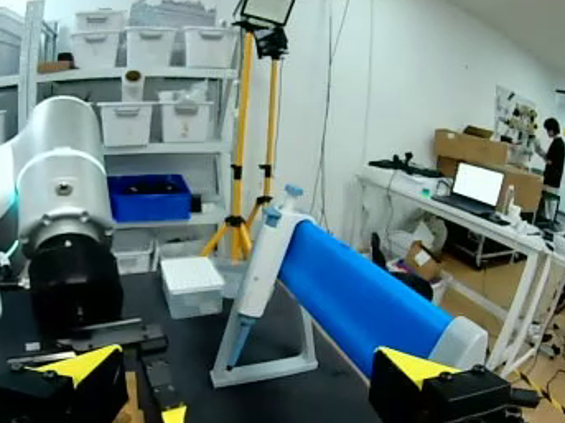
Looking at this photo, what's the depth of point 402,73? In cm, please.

285.0 centimetres.

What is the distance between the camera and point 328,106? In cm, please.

264.5 centimetres.

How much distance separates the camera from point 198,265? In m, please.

0.688 metres.

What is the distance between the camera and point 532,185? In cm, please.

277.5 centimetres.

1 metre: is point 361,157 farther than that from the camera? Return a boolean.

True

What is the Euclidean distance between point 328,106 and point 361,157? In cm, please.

54.0 centimetres.

